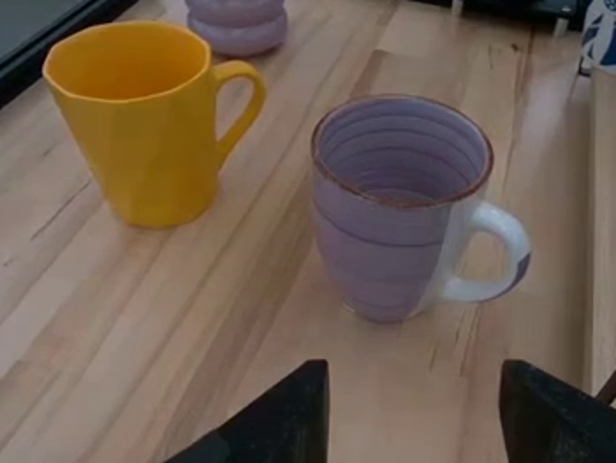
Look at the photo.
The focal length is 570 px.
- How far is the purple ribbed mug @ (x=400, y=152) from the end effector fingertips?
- 21.8 cm.
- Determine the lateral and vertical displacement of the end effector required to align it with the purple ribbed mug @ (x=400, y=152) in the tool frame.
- Right by 0.4 cm, up by 2.2 cm.
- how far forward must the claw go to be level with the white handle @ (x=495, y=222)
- 16.1 cm.
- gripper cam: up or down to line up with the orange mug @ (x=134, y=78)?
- Up.
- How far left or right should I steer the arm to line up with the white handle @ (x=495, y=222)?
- Right by 4.6 cm.
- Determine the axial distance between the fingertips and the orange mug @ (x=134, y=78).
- 27.5 cm.
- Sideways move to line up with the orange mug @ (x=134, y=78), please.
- Left by 15.7 cm.
